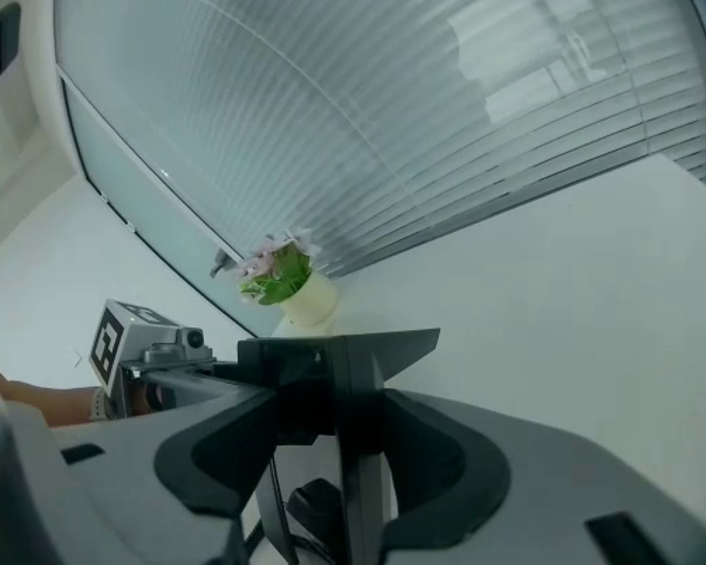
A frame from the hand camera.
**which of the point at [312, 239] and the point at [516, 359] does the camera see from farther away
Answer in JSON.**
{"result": "point at [312, 239]"}

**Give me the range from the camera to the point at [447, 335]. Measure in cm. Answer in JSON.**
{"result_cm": 23.3}

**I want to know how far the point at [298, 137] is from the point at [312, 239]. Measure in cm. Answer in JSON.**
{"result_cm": 23.7}

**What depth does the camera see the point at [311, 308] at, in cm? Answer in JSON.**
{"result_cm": 39.6}

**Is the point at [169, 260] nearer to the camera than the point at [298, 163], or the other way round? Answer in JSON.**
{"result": "point at [298, 163]"}

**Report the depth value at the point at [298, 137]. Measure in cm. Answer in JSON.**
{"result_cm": 32.2}

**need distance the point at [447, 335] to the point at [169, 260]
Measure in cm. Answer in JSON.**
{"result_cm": 158.0}

